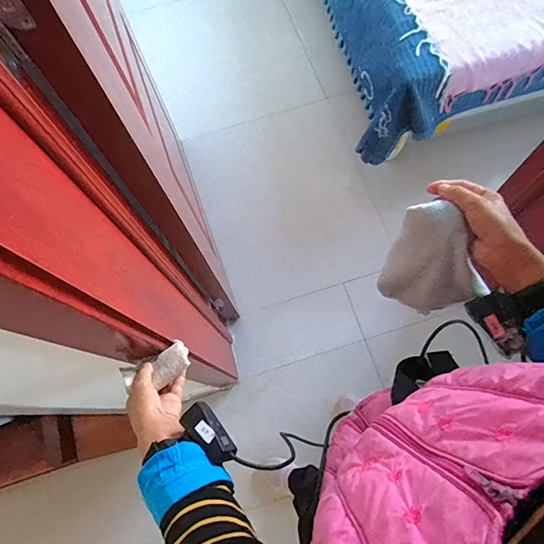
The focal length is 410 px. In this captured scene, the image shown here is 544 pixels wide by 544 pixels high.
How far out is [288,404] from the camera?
1328 mm

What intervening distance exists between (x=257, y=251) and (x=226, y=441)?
49.12 inches

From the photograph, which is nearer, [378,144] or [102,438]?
[102,438]

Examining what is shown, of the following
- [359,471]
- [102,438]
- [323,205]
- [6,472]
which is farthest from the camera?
[323,205]

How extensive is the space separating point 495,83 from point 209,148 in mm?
1055

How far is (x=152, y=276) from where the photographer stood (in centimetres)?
62.6

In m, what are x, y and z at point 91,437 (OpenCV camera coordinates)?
(-0.457, 0.419, 1.033)

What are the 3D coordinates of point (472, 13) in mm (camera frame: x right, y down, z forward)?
(639, -823, 1298)

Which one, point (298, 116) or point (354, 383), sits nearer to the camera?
point (354, 383)

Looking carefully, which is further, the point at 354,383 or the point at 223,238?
the point at 223,238

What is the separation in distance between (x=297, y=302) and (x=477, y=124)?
36.08 inches

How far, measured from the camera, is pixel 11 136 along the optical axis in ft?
1.02

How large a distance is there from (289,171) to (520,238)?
1.32m

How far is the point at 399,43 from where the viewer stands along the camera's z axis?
1.27 metres

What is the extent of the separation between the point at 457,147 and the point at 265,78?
0.83 m

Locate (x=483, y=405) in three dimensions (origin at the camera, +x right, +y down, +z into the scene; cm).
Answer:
(14.1, 8.9, 27.1)

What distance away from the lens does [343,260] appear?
1.59m

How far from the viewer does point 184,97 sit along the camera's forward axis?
1668mm

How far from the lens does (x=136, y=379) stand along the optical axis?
0.54 m

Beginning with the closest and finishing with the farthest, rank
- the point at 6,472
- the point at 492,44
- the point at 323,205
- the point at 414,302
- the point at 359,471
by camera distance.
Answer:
1. the point at 359,471
2. the point at 414,302
3. the point at 6,472
4. the point at 492,44
5. the point at 323,205

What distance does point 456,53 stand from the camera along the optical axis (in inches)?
48.50

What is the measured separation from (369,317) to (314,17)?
1.35m

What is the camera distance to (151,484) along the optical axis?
404mm
